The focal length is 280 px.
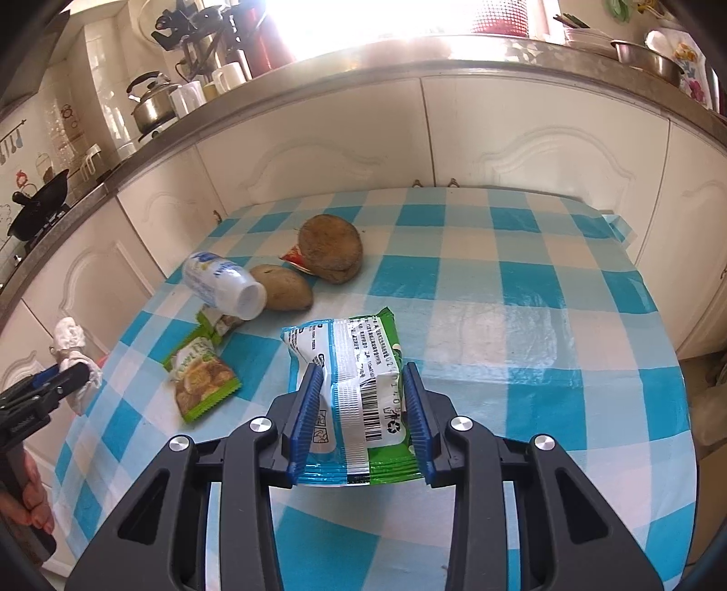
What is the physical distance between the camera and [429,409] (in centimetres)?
8.4

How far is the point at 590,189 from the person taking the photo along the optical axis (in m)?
0.292

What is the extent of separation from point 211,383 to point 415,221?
26.5cm

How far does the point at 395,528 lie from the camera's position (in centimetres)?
10.8

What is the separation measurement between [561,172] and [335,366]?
40.0 cm

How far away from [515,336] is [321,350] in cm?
13.5

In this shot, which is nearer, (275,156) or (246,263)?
(246,263)

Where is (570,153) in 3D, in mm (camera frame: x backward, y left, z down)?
(-270, -284, -204)

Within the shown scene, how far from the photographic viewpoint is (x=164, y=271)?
0.724m

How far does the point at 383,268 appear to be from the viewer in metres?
0.258

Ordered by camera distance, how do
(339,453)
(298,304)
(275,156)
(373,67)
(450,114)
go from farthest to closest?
(275,156)
(450,114)
(373,67)
(298,304)
(339,453)

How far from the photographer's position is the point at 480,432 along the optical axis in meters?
0.071

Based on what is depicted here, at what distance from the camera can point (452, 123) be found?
300 mm

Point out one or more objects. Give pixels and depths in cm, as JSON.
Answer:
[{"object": "green wrapper", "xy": [218, 320], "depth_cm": 22.4}, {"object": "white bottle", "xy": [223, 283], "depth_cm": 18.9}, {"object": "checked table", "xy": [522, 318], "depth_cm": 18.6}, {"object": "red scrap", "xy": [296, 259], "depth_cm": 27.3}, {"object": "blue-green snack packet", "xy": [352, 372], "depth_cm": 11.9}]

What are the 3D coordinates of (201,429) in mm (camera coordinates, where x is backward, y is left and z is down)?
(-167, 122, 95)

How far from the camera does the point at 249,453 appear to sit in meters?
0.062

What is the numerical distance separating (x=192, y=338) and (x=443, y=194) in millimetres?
342
